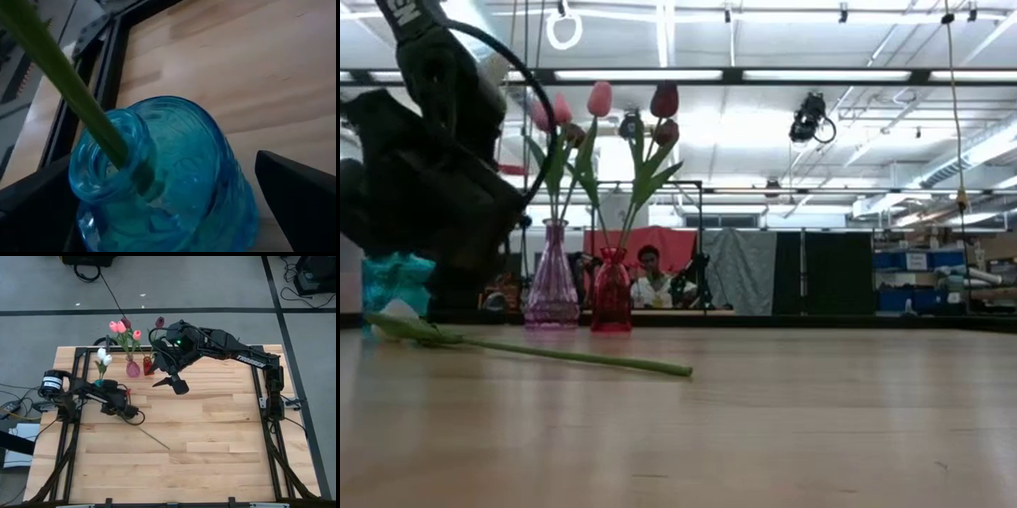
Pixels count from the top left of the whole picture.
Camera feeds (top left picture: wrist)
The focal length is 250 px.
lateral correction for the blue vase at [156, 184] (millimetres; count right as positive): -8
